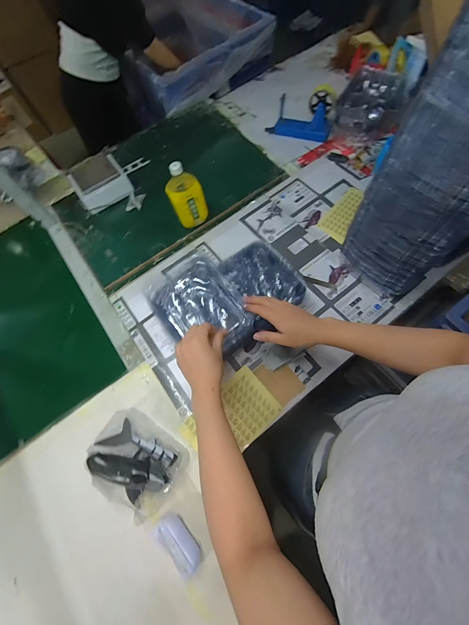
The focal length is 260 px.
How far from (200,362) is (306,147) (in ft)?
3.075

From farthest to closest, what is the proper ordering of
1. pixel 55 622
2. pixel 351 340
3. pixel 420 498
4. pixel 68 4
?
pixel 68 4
pixel 55 622
pixel 351 340
pixel 420 498

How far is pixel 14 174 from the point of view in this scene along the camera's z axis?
0.915m

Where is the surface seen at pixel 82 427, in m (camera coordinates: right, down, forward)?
(-0.369, 0.280, 0.626)

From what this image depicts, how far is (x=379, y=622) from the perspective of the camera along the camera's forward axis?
0.494 feet

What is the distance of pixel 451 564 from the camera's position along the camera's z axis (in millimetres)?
144

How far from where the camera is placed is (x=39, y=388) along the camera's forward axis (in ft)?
2.364

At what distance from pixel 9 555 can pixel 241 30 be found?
1842 mm

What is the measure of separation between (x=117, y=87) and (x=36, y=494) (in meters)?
1.496

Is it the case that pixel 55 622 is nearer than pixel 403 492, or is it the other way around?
pixel 403 492

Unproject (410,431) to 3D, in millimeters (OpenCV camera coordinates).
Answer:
(151, 103, 221)

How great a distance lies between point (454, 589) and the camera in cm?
13.7

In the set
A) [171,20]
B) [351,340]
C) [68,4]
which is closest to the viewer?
[351,340]

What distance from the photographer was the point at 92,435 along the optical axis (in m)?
0.623

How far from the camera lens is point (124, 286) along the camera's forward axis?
0.785 meters

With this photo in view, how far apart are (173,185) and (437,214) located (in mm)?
679

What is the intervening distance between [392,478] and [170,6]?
2.029 m

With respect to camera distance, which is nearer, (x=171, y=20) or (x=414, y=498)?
(x=414, y=498)

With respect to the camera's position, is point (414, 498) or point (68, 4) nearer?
point (414, 498)

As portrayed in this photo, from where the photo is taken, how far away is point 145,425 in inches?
23.92

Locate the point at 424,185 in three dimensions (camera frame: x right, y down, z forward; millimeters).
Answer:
(318, -213, 432)

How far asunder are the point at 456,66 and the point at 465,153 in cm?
10.7

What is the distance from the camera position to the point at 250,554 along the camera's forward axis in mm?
275
